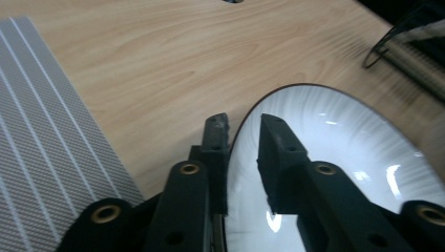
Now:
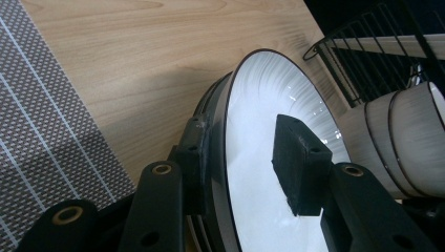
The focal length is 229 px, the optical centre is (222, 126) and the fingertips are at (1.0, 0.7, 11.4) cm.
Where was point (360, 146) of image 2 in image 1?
out of view
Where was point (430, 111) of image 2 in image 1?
out of view
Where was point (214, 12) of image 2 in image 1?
[245, 58]
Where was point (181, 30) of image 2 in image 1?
[212, 88]
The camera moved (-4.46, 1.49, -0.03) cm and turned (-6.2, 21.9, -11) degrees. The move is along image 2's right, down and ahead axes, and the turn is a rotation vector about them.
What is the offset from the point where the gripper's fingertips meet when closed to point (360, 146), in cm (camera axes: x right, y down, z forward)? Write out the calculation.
Same point in image 1: out of view, so can't triangulate
Depth by eye ≈ 23.2 cm
Right of the camera = (x - centre x) · depth / focal length = (360 - 222) · 23.2 / 229 = 14.0 cm
Down from the camera = (y - centre y) · depth / focal length = (146 - 126) · 23.2 / 229 = 2.0 cm
From the fingertips = (right, down, depth) - fingertips = (14.0, 2.0, 23.2) - (1.0, 0.7, 11.4) = (13.0, 1.3, 11.8) cm
Between the fingers? no
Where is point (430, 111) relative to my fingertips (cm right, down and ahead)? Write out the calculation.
Same point in image 1: out of view, so can't triangulate
Depth by eye ≈ 19.2 cm
Right of the camera ≈ 17.7 cm
Down from the camera ≈ -1.3 cm
From the fingertips = (right, down, depth) - fingertips = (17.7, -1.3, 19.2) - (1.0, 0.7, 11.4) = (16.7, -2.0, 7.8) cm
Between the fingers? no
